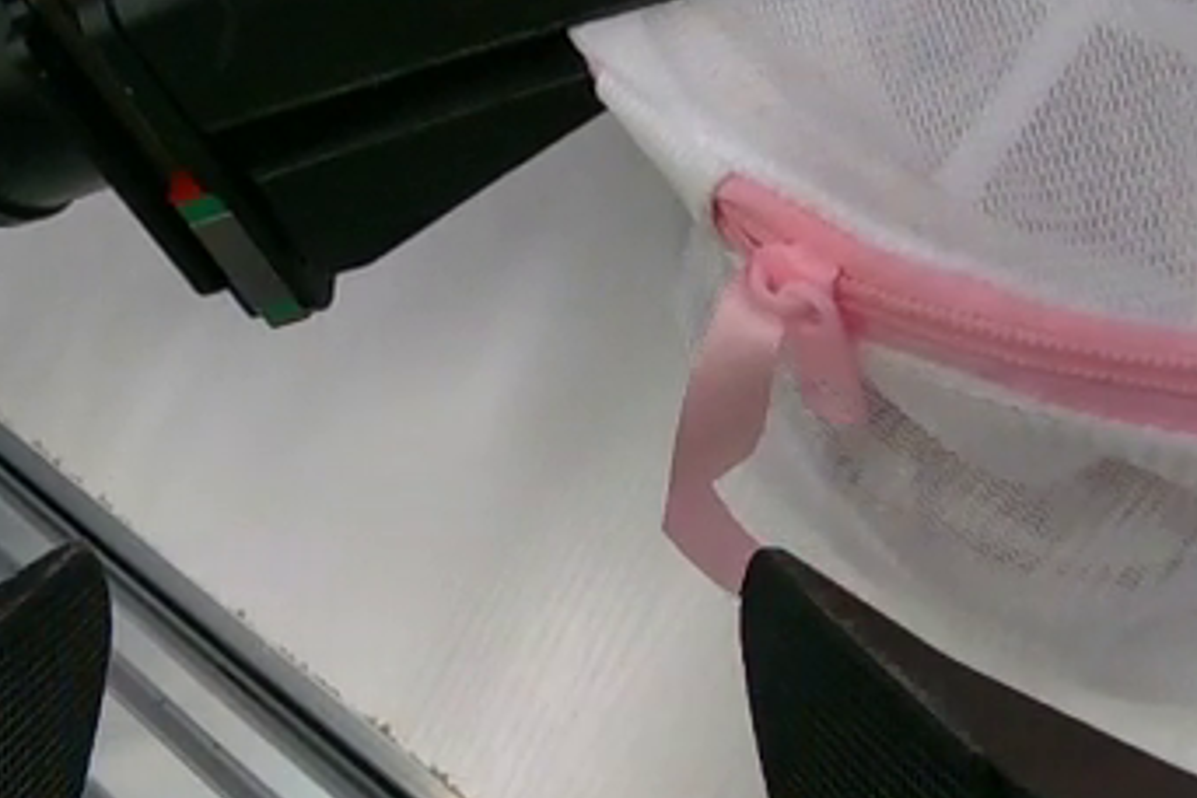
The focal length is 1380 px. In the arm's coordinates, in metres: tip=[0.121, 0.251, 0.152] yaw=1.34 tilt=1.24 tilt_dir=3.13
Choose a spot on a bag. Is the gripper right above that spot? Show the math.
Bag: at (1174, 40)
Where the gripper would land: (810, 702)
Gap right in the picture: about 0.080 m
Gap up in the picture: about 0.055 m
Picture right, in the arm's axes = (cos(yaw), sin(yaw)) = (cos(1.34), sin(1.34)) = (0.229, 0.973)
Picture up, in the arm's axes = (-sin(yaw), cos(yaw)) = (-0.973, 0.229)
Move = gap right * picture right + gap up * picture up = 0.080 * (0.229, 0.973) + 0.055 * (-0.973, 0.229) = (-0.035, 0.090) m
New position = tip + move = (0.121, 0.251) + (-0.035, 0.090) = (0.086, 0.341) m
Length of the move = sqrt((-0.035)^2 + 0.090^2) = 0.097 m
Lined up (within 0.02 m)? 0.097 >= 0.02, so no
